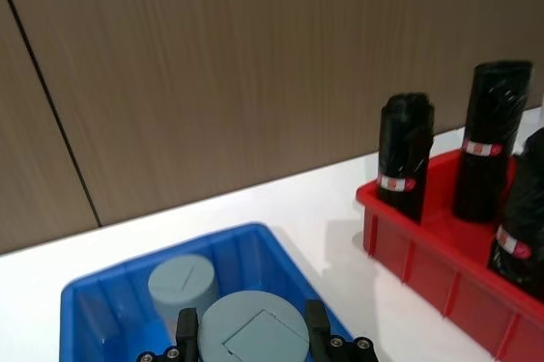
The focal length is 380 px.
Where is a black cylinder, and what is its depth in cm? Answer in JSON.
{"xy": [500, 89], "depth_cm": 33.0}
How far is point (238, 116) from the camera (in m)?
0.48
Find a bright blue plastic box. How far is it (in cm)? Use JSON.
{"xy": [111, 322], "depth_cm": 32.5}
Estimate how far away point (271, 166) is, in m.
0.54
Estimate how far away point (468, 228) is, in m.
0.41
